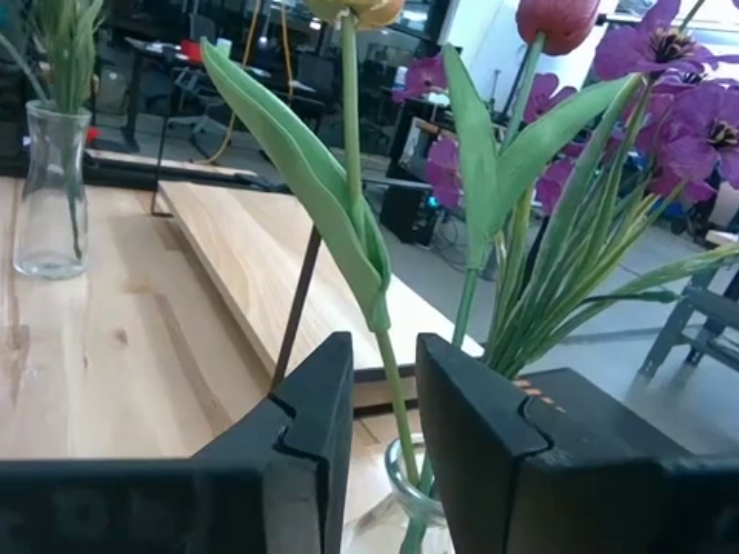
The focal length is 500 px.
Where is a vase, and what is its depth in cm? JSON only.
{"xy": [51, 210], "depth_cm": 41.1}
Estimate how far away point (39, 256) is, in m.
0.423
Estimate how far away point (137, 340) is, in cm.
38.7
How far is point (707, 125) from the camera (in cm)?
16.5
